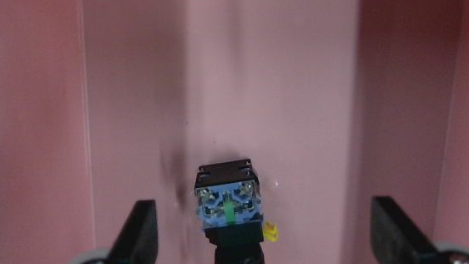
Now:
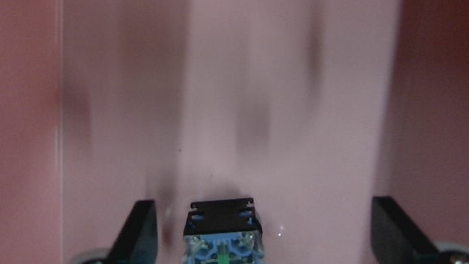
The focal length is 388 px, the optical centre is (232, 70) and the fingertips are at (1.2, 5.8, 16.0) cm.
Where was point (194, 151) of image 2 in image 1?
[198, 123]
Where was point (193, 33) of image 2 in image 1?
[190, 24]
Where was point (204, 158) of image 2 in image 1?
[208, 128]
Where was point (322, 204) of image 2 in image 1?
[308, 159]
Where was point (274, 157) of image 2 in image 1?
[265, 123]
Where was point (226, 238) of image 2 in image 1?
[229, 188]
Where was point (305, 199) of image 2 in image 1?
[293, 156]
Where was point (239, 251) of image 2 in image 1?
[241, 199]
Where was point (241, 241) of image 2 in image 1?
[242, 190]
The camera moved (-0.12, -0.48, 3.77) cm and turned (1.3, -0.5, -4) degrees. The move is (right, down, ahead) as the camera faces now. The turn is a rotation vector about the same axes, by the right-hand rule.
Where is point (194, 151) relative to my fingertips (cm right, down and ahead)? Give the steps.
In image 1: (198, 123)
Lens distortion: small
Corrected for the turn = (198, 123) rotated by (-1.3, 0.5, 4) degrees = (197, 130)
Disparity in y = 130 - 151 = -21 px
Pixels from centre = 130 - 70 = 60 px
Depth = (focal length × move down - pixels from centre × move ahead) / disparity = (388 × (-0.48) - 60 × 3.77) / (-21) = (-186.24 - 226.2) / (-21) = -412.44 / (-21) = 19.6 cm
Right of the camera = (x - centre x) × depth / focal length = (194 - 232) × 19.6 / 388 = -1.9 cm
Down from the camera = (y - centre y) × depth / focal length = (151 - 70) × 19.6 / 388 = 4.1 cm
Offset = (right, down, depth) - fingertips = (-1.9, 4.1, 19.6) - (1.2, 5.8, 16.0) = (-3.1, -1.7, 3.6) cm
If I closed now, would that point be between the fingertips? no
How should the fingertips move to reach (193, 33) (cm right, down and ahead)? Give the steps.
In image 1: (190, 24)
Lens distortion: small
Corrected for the turn = (190, 24) rotated by (-1.3, 0.5, 4) degrees = (197, 30)
Disparity in x = 197 - 193 = 4 px, too small to triangulate
Depth by eye ≈ 17.8 cm
Right of the camera = (x - centre x) × depth / focal length = (193 - 232) × 17.8 / 388 = -1.8 cm
Down from the camera = (y - centre y) × depth / focal length = (33 - 70) × 17.8 / 388 = -1.7 cm
Offset = (right, down, depth) - fingertips = (-1.8, -1.7, 17.8) - (1.2, 5.8, 16.0) = (-3.0, -7.5, 1.8) cm
If I closed now, would that point be between the fingertips? no
